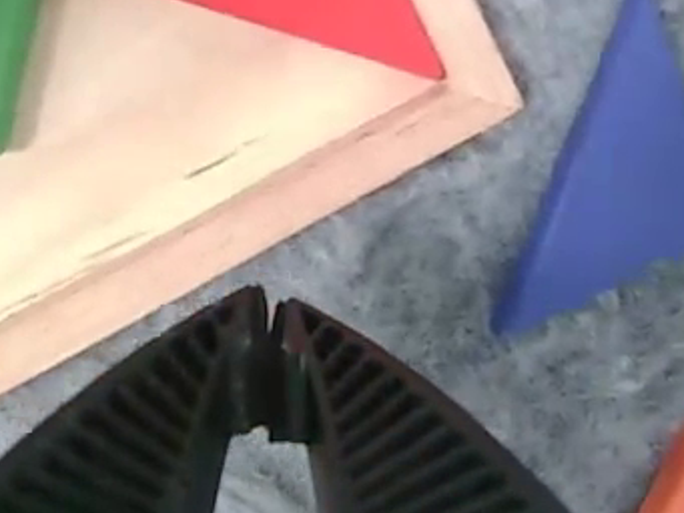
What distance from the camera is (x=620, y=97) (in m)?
0.160

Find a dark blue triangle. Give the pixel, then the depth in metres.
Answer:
(622, 177), 0.163 metres

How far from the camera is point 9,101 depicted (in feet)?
0.478

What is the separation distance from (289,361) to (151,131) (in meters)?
0.058

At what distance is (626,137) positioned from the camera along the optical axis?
6.37 inches

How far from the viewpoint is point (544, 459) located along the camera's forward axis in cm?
18.3

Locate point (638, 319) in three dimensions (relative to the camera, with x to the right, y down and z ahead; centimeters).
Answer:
(5.7, 1.2, 17.7)

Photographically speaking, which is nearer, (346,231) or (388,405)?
(388,405)

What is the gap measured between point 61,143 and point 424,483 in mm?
92

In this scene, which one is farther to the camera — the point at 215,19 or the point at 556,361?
the point at 556,361

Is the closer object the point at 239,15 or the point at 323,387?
the point at 323,387

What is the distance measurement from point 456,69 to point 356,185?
0.027 meters

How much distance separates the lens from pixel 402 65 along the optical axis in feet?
0.501

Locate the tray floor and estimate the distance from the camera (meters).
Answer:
[143, 147], 0.157 meters

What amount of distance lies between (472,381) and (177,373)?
0.264 ft

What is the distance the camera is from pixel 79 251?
0.159 metres

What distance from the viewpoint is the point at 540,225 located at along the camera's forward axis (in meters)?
0.166

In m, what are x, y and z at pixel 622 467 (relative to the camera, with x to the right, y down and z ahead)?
(0.056, 0.042, 0.185)

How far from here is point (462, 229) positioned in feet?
0.556
